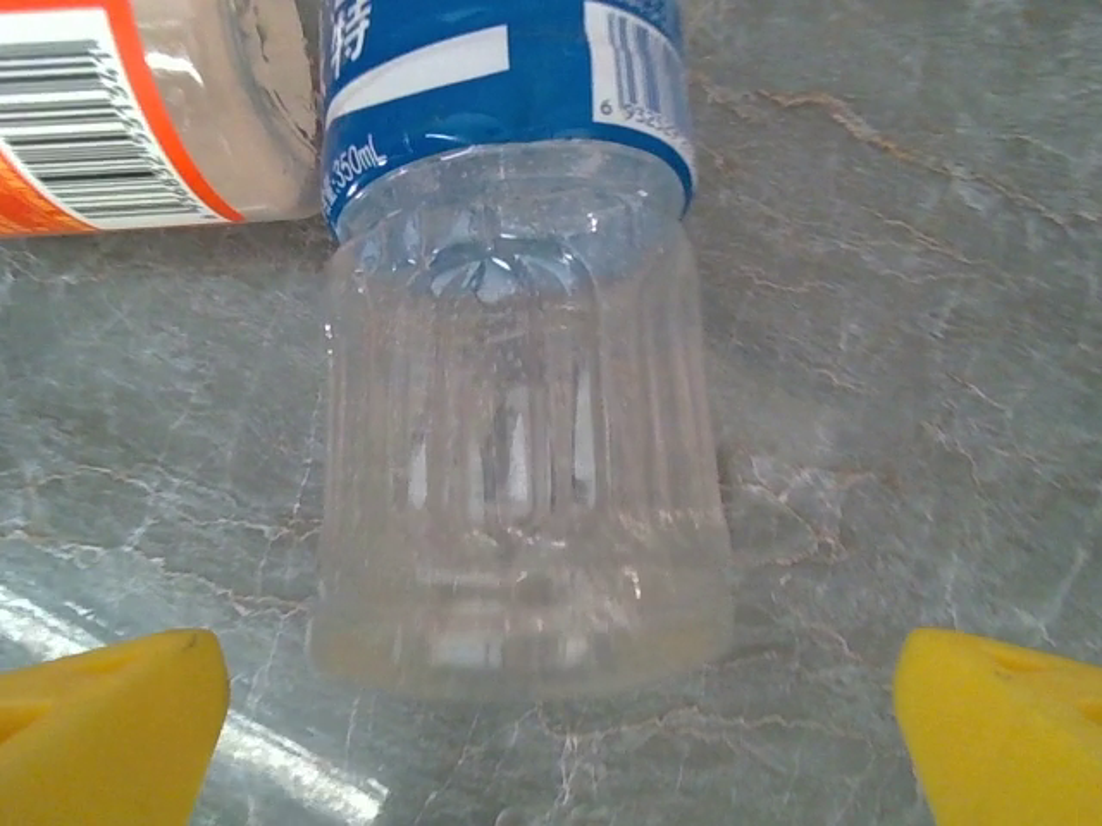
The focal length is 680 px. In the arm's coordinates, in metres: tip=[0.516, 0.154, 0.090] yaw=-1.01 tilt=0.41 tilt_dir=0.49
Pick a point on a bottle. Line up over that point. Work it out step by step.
Bottle: at (526, 542)
Where the gripper would land: (560, 660)
Gap right in the image ~ -0.005 m
Gap up in the image ~ 0.017 m
Image right, in the arm's axes = (cos(yaw), sin(yaw)) = (cos(-1.01), sin(-1.01)) = (0.532, -0.847)
Image up, in the arm's axes = (-sin(yaw), cos(yaw)) = (0.847, 0.532)
Move = gap right * image right + gap up * image up = -0.005 * (0.532, -0.847) + 0.017 * (0.847, 0.532) = (0.012, 0.013) m
New position = tip + move = (0.516, 0.154) + (0.012, 0.013) = (0.528, 0.167) m
Length of the move = sqrt(0.012**2 + 0.013**2) = 0.018 m
Lined up to begin with (within 0.02 m)? 0.018 < 0.02, so yes
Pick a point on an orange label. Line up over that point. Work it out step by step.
Orange label: at (93, 155)
Where the gripper would land: (560, 660)
Gap right in the image ~ -0.069 m
Gap up in the image ~ 0.072 m
Image right, in the arm's axes = (cos(yaw), sin(yaw)) = (cos(-1.01), sin(-1.01)) = (0.532, -0.847)
Image up, in the arm's axes = (-sin(yaw), cos(yaw)) = (0.847, 0.532)
Move = gap right * image right + gap up * image up = -0.069 * (0.532, -0.847) + 0.072 * (0.847, 0.532) = (0.024, 0.097) m
New position = tip + move = (0.516, 0.154) + (0.024, 0.097) = (0.540, 0.251) m
Length of the move = sqrt(0.024**2 + 0.097**2) = 0.100 m
Lined up to begin with (within 0.02 m)? 0.100 >= 0.02, so no
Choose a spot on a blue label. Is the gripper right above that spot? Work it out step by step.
Blue label: at (426, 78)
Where the gripper would land: (560, 660)
Gap right in the image ~ -0.019 m
Gap up in the image ~ 0.079 m
Image right, in the arm's axes = (cos(yaw), sin(yaw)) = (cos(-1.01), sin(-1.01)) = (0.532, -0.847)
Image up, in the arm's axes = (-sin(yaw), cos(yaw)) = (0.847, 0.532)
Move = gap right * image right + gap up * image up = -0.019 * (0.532, -0.847) + 0.079 * (0.847, 0.532) = (0.057, 0.058) m
New position = tip + move = (0.516, 0.154) + (0.057, 0.058) = (0.573, 0.212) m
Length of the move = sqrt(0.057**2 + 0.058**2) = 0.081 m
Lined up (within 0.02 m)? 0.081 >= 0.02, so no
